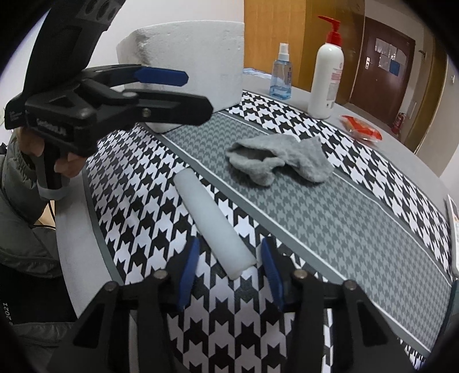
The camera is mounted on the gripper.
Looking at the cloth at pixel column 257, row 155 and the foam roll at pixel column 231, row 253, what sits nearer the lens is the foam roll.
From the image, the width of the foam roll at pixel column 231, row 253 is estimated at 1 inch.
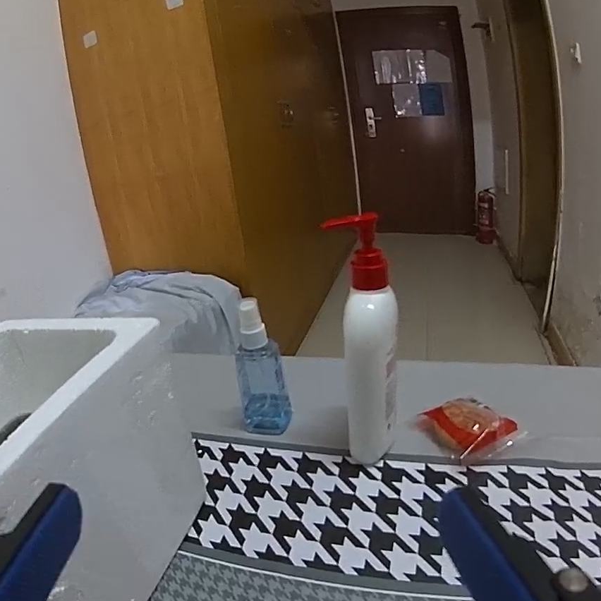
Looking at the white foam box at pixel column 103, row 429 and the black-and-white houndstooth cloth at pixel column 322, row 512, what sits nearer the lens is the white foam box.
